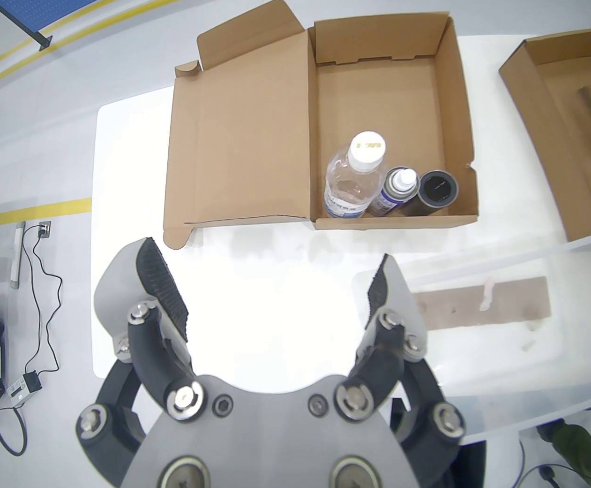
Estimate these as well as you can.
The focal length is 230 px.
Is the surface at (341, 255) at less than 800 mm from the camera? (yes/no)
yes
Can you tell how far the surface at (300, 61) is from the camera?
344 mm from the camera.
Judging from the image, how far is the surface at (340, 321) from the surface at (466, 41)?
About 536 mm.
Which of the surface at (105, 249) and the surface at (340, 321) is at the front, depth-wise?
It's the surface at (340, 321).
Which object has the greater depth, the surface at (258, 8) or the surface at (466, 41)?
The surface at (466, 41) lies farther out.
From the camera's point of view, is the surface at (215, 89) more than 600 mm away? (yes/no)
no
